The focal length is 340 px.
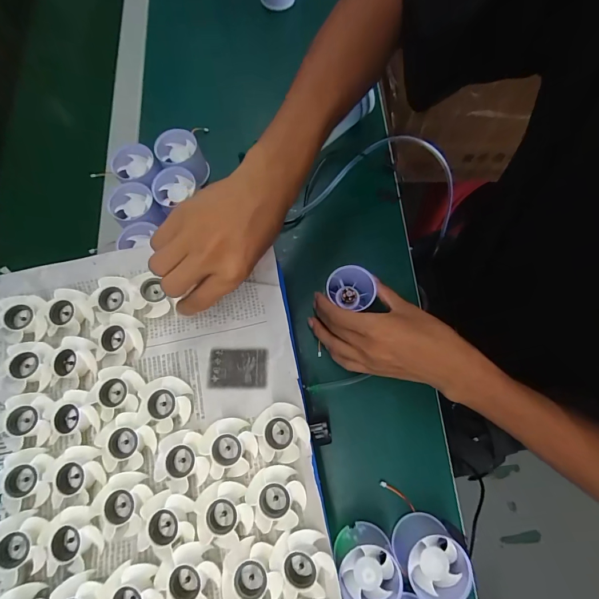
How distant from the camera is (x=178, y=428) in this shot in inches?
11.14

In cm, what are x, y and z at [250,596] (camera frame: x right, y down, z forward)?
(-3.4, 20.7, 23.5)

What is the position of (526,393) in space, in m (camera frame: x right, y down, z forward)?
(0.204, 0.084, 0.304)

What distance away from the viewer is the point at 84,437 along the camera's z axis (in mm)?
281

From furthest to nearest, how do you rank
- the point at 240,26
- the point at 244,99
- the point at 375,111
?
the point at 244,99
the point at 240,26
the point at 375,111

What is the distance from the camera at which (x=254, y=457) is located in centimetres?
27.5

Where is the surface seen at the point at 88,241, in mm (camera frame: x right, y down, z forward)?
(-996, -274, 1602)

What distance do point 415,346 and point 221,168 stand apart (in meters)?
1.212

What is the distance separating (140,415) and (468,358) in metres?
0.291

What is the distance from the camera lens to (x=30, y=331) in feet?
1.018

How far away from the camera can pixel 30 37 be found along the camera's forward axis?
3.131 ft

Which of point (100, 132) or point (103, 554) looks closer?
point (103, 554)

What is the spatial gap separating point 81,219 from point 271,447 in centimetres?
166.7

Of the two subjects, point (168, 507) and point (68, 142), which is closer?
point (168, 507)

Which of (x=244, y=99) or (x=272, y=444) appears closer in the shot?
(x=272, y=444)

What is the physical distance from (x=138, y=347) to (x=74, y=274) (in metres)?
0.096

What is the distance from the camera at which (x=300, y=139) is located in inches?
10.83

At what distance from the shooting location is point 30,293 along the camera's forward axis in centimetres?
32.2

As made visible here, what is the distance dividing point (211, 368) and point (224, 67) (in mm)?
959

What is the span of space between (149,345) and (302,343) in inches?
6.52

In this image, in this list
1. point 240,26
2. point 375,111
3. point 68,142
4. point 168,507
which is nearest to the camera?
point 168,507

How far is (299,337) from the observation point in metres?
0.400

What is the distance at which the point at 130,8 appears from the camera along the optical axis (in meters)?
0.936
